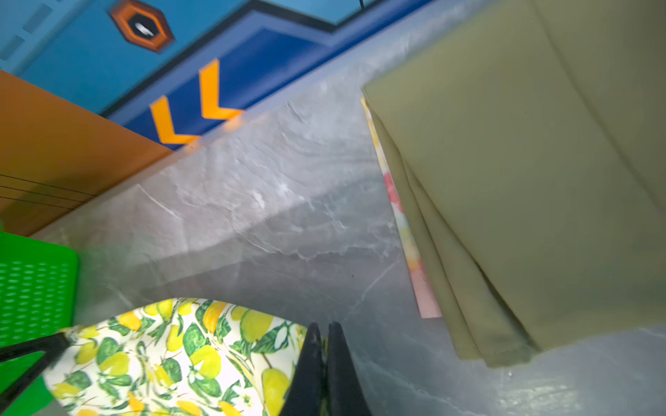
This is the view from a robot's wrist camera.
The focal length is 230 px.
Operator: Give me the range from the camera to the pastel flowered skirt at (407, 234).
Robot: 7.2 in
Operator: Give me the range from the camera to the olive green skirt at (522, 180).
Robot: 5.2 in
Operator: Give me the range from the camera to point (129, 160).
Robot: 14.4 in
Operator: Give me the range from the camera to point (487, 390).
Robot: 5.9 in
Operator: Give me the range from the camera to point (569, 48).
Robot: 5.2 in
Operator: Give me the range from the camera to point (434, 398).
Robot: 6.3 in
